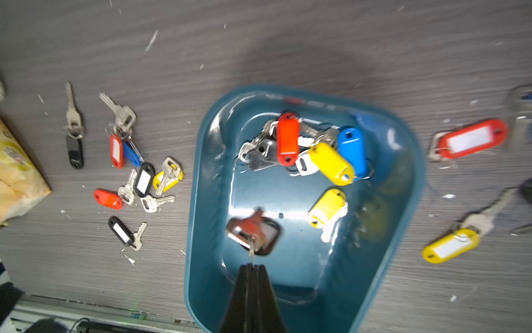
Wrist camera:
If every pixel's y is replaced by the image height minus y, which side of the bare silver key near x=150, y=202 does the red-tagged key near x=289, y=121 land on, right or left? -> right
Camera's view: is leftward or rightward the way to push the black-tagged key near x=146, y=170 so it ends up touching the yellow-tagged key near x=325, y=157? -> rightward
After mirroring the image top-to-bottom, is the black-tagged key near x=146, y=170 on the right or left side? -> left
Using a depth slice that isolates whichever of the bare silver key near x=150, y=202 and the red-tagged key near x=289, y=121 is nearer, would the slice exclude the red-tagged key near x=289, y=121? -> no
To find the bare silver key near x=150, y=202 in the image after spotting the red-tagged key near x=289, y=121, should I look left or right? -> left
